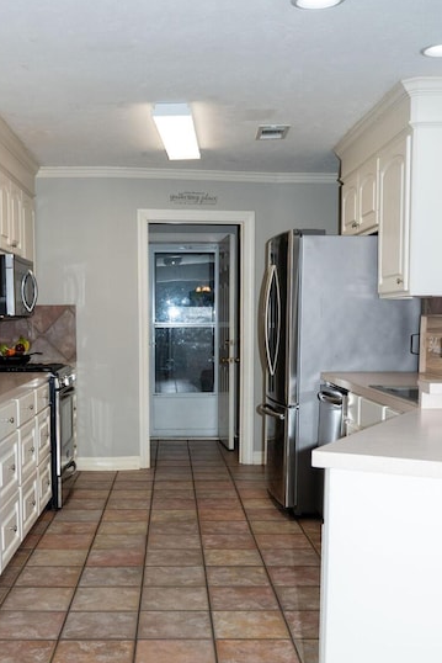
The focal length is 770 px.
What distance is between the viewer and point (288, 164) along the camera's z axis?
5790 millimetres

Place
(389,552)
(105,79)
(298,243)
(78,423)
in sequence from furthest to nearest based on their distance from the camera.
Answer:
(78,423), (298,243), (105,79), (389,552)

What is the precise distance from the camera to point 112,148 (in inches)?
204

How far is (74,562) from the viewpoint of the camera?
11.7 ft

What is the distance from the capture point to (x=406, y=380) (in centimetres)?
394

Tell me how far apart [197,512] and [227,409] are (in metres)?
2.15

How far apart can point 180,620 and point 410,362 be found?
2250 mm

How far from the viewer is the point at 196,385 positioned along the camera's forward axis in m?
7.43

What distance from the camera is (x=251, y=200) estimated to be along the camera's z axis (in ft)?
20.0

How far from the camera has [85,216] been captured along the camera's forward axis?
5812 millimetres

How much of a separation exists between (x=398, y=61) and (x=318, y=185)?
2609 mm

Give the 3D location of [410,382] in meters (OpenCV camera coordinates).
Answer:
(0.92, 0.26, 3.81)

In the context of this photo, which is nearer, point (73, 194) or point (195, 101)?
point (195, 101)

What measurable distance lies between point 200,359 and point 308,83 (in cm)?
388

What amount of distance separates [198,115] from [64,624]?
2.87 metres

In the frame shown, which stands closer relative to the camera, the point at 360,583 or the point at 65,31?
the point at 360,583

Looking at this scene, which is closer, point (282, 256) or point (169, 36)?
point (169, 36)

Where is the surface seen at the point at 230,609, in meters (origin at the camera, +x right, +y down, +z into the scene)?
(0.04, 1.12, 3.01)

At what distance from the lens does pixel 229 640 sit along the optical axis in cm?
271

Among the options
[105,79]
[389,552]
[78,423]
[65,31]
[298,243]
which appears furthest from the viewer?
[78,423]

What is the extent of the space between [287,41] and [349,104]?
3.39 ft

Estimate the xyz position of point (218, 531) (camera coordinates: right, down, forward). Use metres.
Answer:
(-0.01, 1.11, 4.17)

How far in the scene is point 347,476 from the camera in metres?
1.72
